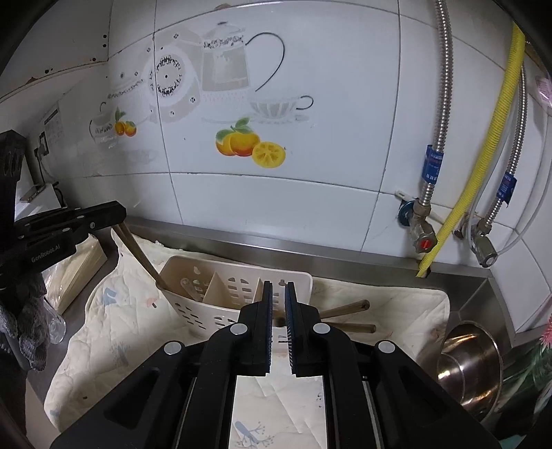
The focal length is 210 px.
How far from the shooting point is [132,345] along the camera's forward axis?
0.29 m

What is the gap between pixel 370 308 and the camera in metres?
0.34

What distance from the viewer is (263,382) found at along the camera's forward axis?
0.877ft

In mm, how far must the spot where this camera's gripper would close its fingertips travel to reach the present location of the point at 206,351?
70

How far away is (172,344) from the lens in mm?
66

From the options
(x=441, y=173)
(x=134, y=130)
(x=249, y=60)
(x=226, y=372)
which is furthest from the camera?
(x=134, y=130)

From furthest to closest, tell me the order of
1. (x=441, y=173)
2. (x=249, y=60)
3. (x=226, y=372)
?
(x=441, y=173) > (x=249, y=60) > (x=226, y=372)

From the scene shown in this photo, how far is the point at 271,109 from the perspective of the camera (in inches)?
9.04

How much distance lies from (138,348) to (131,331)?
43 mm

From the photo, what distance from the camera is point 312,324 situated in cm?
8.7

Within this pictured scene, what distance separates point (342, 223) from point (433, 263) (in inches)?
7.59

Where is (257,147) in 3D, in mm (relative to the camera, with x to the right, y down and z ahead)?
(-23, -116, 266)

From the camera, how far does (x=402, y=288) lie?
1.052 feet

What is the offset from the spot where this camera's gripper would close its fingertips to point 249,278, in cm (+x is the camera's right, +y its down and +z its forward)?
(-3.5, 2.2, 15.1)

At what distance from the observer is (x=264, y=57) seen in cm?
18.6

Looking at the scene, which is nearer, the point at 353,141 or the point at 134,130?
the point at 353,141

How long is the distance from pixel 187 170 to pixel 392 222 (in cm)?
33.1

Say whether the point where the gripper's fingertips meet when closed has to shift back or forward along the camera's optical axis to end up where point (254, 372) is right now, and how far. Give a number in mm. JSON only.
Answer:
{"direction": "back", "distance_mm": 64}

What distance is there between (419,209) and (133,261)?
565 mm

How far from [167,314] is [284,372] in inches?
9.50

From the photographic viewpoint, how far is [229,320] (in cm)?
24.0

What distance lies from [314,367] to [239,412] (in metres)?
0.27

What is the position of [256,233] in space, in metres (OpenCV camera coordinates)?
(-0.032, -0.003, 0.362)

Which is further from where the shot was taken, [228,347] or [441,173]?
[441,173]

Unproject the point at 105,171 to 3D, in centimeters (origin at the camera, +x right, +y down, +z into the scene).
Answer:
(-38.6, -14.5, 35.1)

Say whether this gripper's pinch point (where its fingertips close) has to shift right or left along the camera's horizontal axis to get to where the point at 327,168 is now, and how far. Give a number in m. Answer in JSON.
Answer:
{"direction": "right", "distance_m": 0.068}

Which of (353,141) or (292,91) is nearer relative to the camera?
(292,91)
